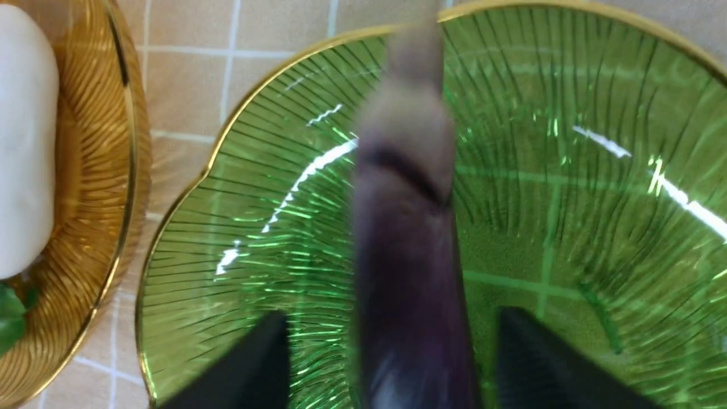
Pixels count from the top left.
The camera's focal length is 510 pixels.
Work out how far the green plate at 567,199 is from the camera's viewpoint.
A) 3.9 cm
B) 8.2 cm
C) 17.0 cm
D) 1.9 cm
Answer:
C
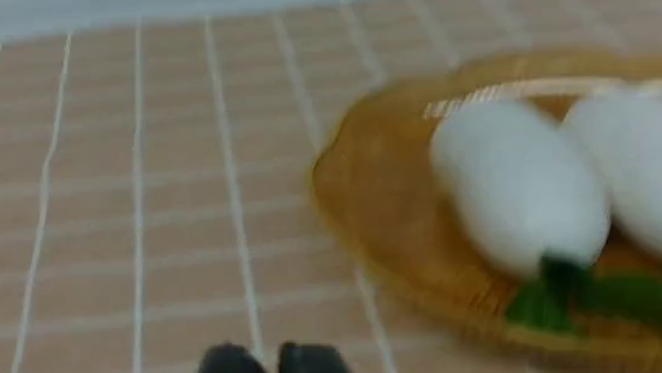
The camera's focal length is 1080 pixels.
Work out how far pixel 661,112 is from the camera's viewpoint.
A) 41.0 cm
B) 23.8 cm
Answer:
A
